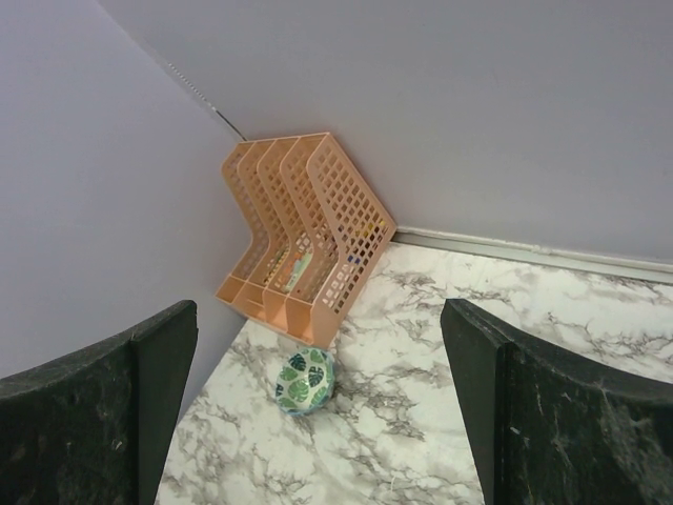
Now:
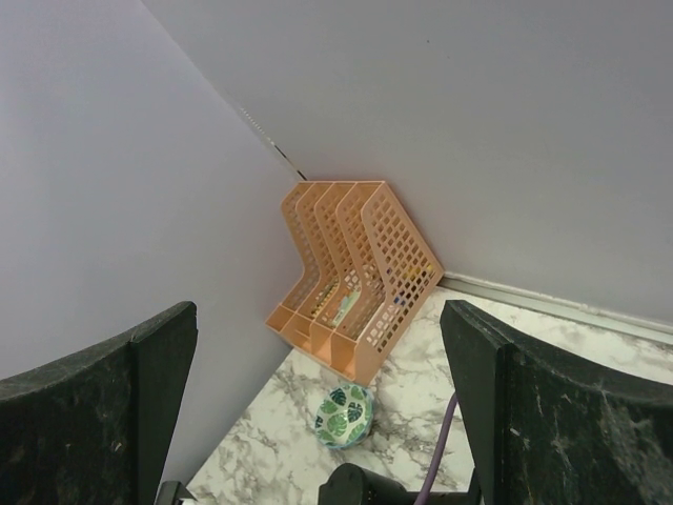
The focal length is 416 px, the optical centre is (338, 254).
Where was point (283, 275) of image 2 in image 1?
[230, 244]
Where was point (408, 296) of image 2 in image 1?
[362, 253]
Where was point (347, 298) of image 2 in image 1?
[299, 261]
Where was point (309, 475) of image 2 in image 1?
[274, 444]
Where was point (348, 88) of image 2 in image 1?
[281, 27]
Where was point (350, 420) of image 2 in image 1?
[312, 384]
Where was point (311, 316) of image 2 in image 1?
[263, 283]
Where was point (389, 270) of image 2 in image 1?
[341, 228]
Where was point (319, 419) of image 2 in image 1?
[279, 387]
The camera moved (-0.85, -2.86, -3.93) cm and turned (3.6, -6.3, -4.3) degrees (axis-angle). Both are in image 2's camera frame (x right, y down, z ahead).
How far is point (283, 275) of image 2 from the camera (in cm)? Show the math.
Same point in image 1: (230, 244)
Lens distortion: small
Corrected for the turn = (230, 244) rotated by (-3.6, 6.3, 4.3) degrees = (278, 264)
Parallax in y = 264 - 275 = -11 px
Pixels from centre = 264 - 254 = 10 px
Depth = (focal length · move down - pixels from centre · move ahead) / parallax = (416 · (-2.86) - 10 · (-3.93)) / (-11) = (-1189.76 - (-39.3)) / (-11) = -1150.46 / (-11) = 104.6 cm
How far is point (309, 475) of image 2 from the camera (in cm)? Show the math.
Same point in image 1: (274, 444)
Lens distortion: small
Corrected for the turn = (274, 444) rotated by (-3.6, 6.3, 4.3) degrees = (304, 470)
Parallax in x = 304 - 309 = -5 px, too small to triangulate
Estimated depth ≈ 77.3 cm
